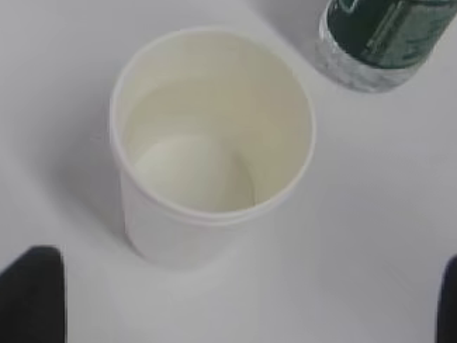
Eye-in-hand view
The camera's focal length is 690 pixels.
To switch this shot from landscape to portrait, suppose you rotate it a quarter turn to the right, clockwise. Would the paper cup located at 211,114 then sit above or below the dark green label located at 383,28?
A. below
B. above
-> B
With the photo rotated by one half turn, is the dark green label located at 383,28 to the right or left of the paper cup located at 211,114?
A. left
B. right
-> A
